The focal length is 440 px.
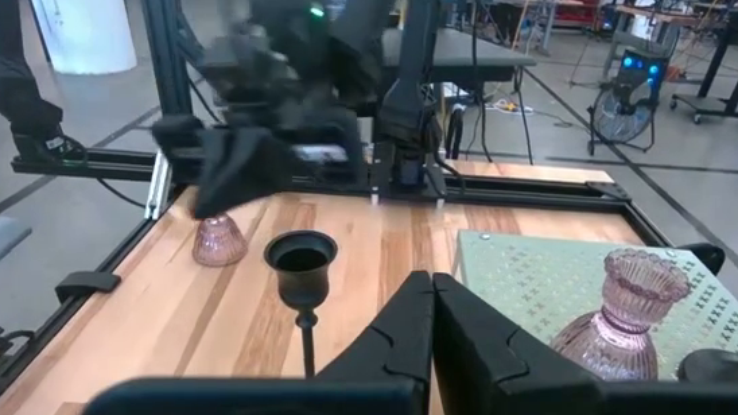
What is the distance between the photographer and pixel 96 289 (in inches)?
19.94

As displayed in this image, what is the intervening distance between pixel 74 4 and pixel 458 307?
4644 millimetres

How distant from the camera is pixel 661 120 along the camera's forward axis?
411.1 cm

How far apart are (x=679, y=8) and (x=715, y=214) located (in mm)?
2697

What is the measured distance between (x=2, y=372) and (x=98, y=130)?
307.9cm

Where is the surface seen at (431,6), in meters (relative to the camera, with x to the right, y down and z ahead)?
(0.083, -0.264, 0.577)

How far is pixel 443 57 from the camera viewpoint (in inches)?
42.99

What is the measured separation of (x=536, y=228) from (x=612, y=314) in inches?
18.86

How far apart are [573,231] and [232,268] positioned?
50.5 cm

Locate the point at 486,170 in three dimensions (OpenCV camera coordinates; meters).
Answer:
(0.231, -0.072, 0.846)

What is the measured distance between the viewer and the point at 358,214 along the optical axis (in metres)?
0.682

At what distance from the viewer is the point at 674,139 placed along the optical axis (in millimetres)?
3663

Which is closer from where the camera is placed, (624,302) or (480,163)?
(624,302)

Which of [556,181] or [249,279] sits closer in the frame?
[249,279]

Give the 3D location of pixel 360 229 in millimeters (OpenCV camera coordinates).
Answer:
(-12, 33, 648)

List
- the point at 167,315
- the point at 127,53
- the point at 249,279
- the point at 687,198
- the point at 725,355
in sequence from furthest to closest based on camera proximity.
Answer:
the point at 127,53
the point at 687,198
the point at 249,279
the point at 167,315
the point at 725,355

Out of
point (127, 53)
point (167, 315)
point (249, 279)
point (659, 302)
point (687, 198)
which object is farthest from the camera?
point (127, 53)

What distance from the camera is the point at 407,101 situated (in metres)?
0.627

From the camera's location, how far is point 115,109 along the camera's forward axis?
3.376 meters

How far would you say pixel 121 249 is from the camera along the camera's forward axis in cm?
58.0

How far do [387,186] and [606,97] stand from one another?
11.320ft

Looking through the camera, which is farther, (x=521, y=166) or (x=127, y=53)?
(x=127, y=53)

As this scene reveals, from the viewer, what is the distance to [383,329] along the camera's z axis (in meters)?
0.073
